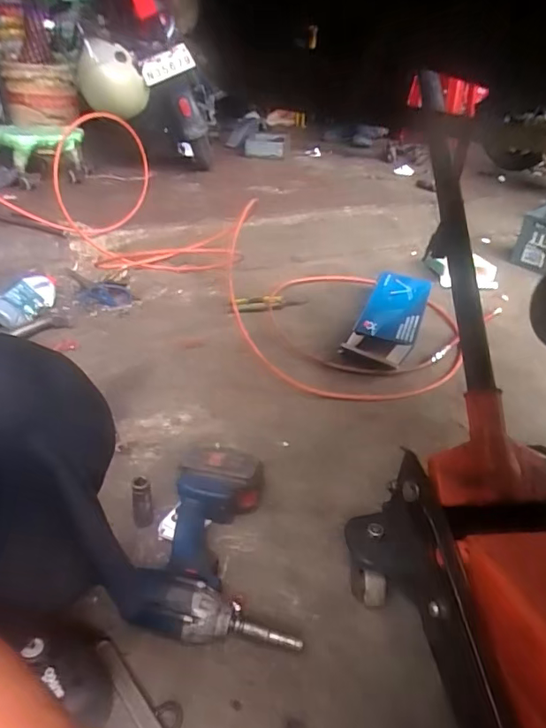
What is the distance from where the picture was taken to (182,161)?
2.60 metres

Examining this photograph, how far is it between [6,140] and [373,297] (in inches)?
55.12

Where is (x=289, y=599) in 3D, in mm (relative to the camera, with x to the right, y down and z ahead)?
(20, 286, 608)

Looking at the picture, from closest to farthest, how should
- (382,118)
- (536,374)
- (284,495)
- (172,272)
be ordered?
(382,118)
(284,495)
(536,374)
(172,272)

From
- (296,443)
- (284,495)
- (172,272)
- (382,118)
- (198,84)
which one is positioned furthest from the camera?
(198,84)

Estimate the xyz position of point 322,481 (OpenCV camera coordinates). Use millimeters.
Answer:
(76, 178, 762)

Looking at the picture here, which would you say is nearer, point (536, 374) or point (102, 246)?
point (536, 374)

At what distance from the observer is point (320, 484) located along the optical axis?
75.7 cm

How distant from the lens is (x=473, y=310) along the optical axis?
0.63m

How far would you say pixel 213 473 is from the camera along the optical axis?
0.67 metres

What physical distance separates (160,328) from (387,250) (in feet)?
2.56

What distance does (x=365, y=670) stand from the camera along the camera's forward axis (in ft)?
1.79

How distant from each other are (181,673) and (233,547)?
0.16 m

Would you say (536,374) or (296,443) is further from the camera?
(536,374)

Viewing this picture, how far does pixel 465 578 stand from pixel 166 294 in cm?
97.0

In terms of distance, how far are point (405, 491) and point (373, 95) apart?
0.43 meters

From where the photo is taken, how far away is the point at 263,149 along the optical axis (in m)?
2.52

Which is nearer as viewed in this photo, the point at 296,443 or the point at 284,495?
the point at 284,495

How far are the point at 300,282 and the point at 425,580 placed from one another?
92.3 cm

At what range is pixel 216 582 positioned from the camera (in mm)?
579

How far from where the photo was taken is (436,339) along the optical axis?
1101mm

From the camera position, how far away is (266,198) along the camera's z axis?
78.99 inches

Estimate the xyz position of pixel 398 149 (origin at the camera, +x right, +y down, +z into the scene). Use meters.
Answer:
(0.611, -1.047, 2.447)
